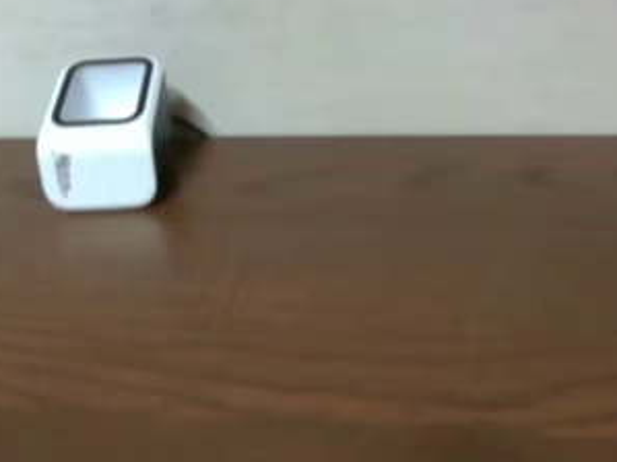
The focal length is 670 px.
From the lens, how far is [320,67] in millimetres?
588

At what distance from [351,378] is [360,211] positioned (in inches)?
6.92

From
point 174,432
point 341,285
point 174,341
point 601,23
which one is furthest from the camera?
point 601,23

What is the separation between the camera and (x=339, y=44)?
574mm

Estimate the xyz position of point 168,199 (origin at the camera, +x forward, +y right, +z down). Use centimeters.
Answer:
(53.0, -11.1, -2.5)

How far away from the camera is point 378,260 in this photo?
43.6 cm

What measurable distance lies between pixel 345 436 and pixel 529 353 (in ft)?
0.364

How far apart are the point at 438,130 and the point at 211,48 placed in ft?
0.705

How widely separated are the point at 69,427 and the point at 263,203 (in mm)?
236

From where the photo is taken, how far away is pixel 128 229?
1.613ft

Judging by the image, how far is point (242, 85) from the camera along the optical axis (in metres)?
0.606

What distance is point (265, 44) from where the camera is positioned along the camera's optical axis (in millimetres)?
583

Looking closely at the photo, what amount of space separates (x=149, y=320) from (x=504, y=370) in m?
0.203

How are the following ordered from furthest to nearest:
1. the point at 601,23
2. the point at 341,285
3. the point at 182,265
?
1. the point at 601,23
2. the point at 182,265
3. the point at 341,285

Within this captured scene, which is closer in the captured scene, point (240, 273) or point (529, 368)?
point (529, 368)

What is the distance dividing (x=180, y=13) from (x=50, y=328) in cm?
30.9

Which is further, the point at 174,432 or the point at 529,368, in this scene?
the point at 529,368

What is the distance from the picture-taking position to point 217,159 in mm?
587

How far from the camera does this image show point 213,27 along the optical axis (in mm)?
581

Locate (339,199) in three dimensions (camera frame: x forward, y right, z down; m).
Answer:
(0.513, 0.024, -0.024)

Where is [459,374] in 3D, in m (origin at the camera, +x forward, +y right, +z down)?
(0.343, 0.077, 0.073)

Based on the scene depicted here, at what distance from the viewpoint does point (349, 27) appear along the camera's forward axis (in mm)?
566

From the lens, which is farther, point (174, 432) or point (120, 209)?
point (120, 209)
